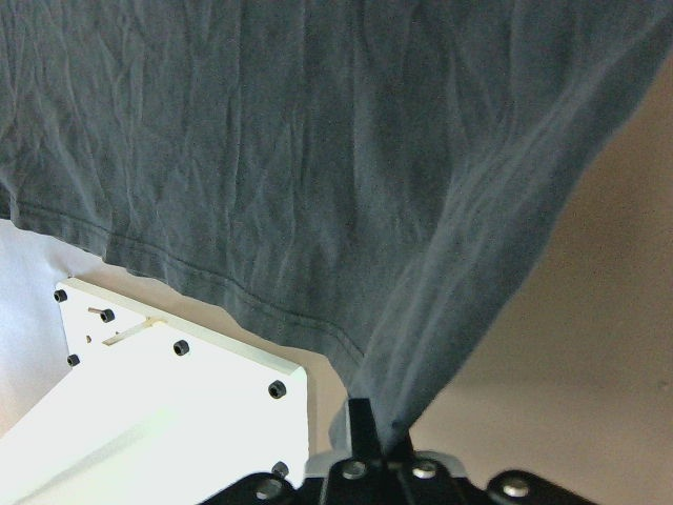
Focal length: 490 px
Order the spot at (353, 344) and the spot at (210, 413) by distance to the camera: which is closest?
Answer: the spot at (353, 344)
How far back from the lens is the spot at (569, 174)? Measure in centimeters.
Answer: approximately 16.5 cm
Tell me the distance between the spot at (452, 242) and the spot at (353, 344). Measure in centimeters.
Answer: approximately 8.4 cm
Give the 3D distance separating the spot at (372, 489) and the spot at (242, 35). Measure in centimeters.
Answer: approximately 20.4 cm
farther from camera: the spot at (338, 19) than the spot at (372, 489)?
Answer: yes
